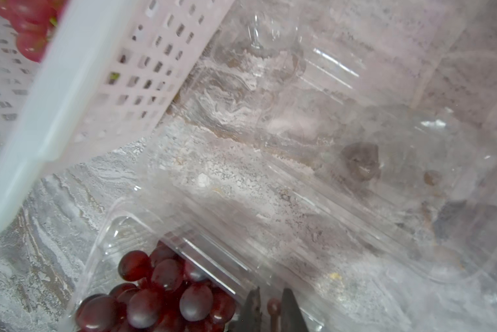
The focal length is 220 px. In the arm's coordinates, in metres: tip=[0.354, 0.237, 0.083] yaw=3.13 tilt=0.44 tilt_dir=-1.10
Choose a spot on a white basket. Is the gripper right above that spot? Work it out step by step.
White basket: at (29, 128)
Spot straight below the gripper: (288, 242)
Error right in the image ≈ -0.069 m
Error up in the image ≈ 0.066 m
Image right, in the arm's axes = (cos(yaw), sin(yaw)) = (cos(3.13), sin(3.13)) = (-1.000, 0.012)
Image up, in the arm's axes = (-sin(yaw), cos(yaw)) = (-0.012, -1.000)
Move = error right · image right + error up · image up = -0.069 · (-1.000, 0.012) + 0.066 · (-0.012, -1.000) = (0.068, -0.067) m
New position = tip + move = (0.354, 0.237) + (0.068, -0.067) = (0.422, 0.170) m
Distance to move = √(0.068² + (-0.067)²) = 0.095 m
Lined up (within 0.02 m)? 0.095 ≥ 0.02, so no
